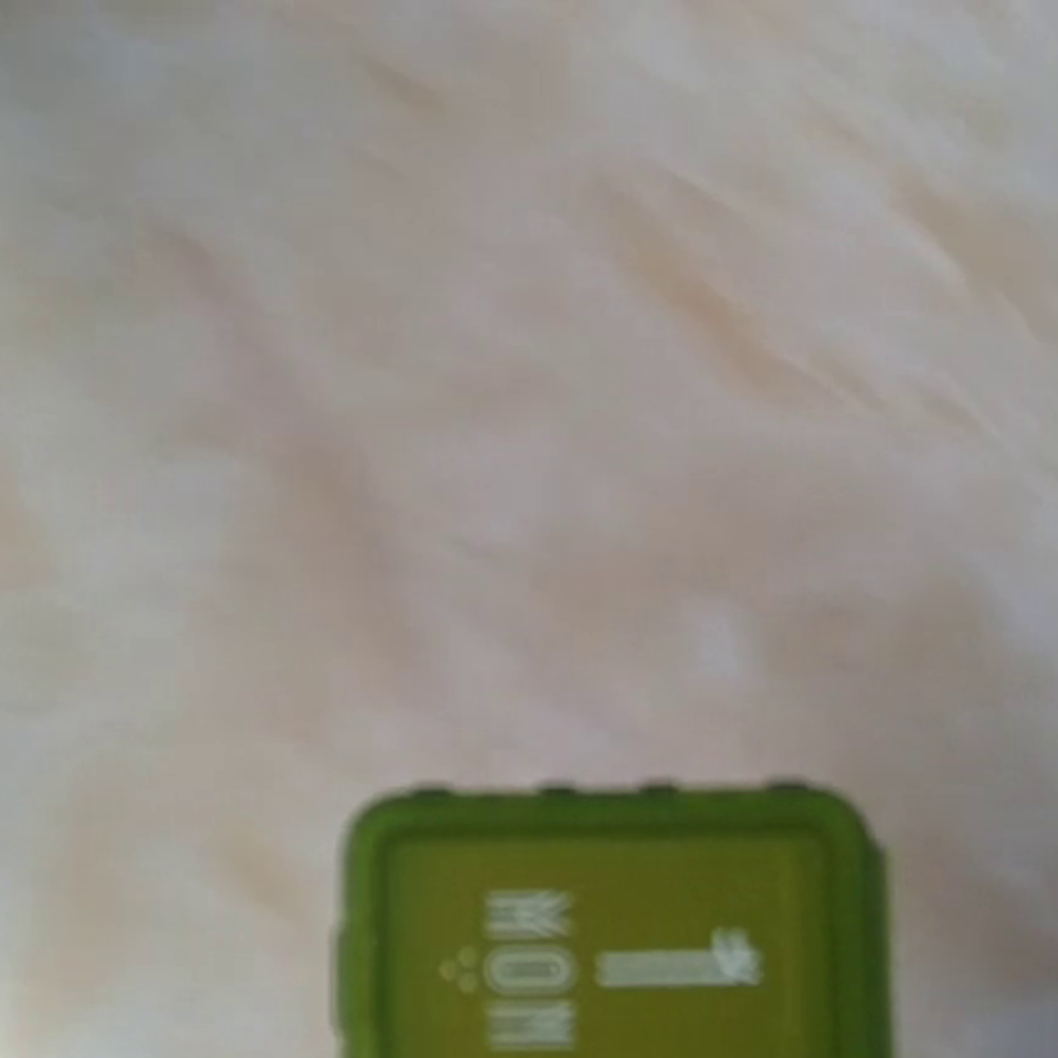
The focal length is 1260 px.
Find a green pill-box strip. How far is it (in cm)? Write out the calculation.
Position in the image: (506, 1046)
Edge pixels: (336, 980), (888, 972)
Span in the image = sqrt((888 - 336)**2 + (980 - 972)**2) = 552 px
True span ~ 4.1 cm
Depth = focal length * true span / span in the image = 1260 * 4.1 / 552 = 9.4 cm
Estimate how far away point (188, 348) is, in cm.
24.9
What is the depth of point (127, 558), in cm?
22.8
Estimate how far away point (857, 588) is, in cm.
20.9
